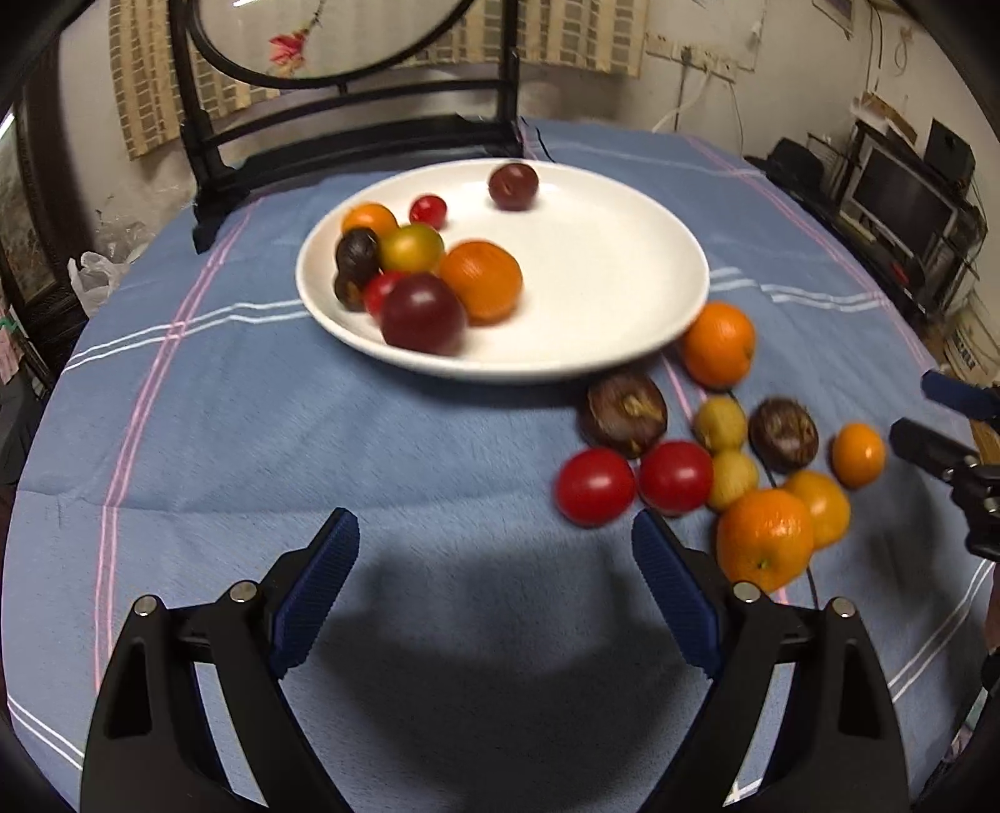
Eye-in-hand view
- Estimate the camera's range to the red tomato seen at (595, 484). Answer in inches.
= 5.1
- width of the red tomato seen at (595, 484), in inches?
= 1.2
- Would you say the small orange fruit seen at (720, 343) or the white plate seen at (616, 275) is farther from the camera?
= white plate
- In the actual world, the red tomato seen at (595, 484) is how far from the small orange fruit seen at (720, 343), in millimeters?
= 100
